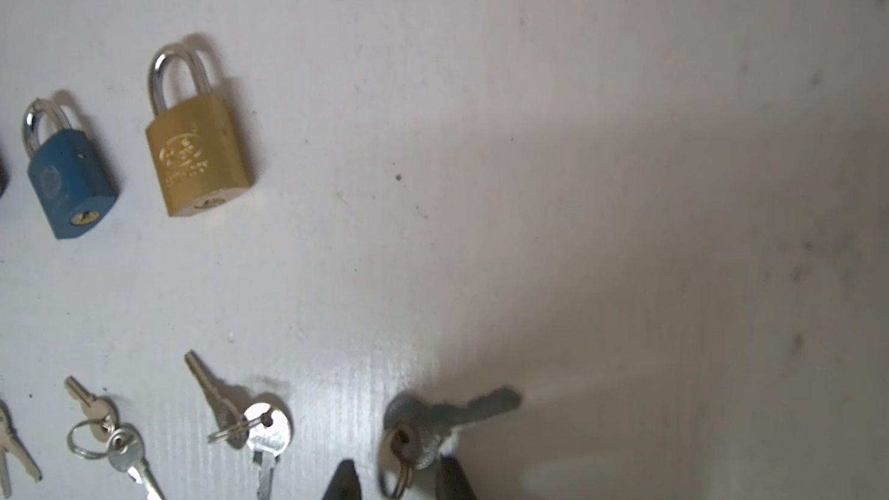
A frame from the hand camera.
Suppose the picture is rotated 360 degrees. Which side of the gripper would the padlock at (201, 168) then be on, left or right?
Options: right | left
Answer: left
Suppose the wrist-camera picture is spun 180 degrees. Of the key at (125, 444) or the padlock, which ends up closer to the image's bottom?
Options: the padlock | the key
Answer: the padlock
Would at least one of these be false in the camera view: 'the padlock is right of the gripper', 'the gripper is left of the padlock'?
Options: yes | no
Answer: yes
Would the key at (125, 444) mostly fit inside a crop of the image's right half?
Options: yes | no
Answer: no
